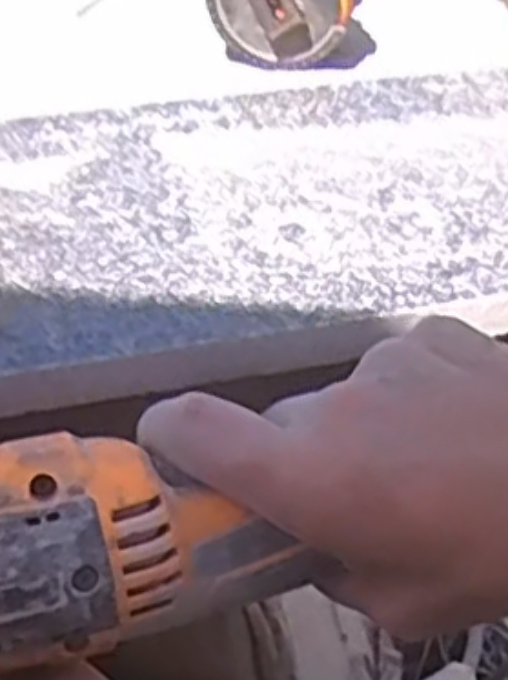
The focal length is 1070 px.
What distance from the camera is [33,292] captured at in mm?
368

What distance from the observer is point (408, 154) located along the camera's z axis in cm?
43.6

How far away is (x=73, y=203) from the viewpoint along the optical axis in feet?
1.339

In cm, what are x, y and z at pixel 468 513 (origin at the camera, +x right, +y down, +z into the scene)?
(6.1, 4.9, 29.9)

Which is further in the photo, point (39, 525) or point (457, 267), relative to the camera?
point (457, 267)

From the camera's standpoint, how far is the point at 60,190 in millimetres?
413

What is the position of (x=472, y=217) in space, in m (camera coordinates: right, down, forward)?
(0.081, -0.044, 0.402)

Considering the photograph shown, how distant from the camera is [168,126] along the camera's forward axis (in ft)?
1.474

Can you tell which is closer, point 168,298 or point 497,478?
point 497,478

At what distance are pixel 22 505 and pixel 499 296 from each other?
176mm

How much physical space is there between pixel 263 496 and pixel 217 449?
0.019 meters

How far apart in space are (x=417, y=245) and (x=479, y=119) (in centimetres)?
9.7

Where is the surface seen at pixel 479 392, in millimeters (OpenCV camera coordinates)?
(67, 16, 316)

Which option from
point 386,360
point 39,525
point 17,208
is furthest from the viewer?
point 17,208

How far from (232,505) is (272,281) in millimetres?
88

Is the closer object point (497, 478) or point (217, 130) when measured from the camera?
point (497, 478)

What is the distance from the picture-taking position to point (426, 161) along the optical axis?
432 millimetres

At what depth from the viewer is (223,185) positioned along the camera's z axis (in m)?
0.418

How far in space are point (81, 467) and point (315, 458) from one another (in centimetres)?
6.7

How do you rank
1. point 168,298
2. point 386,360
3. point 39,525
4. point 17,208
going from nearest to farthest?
point 39,525 → point 386,360 → point 168,298 → point 17,208

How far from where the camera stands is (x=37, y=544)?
0.950 feet

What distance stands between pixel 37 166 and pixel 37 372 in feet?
0.378

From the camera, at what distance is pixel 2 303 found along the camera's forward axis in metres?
0.363
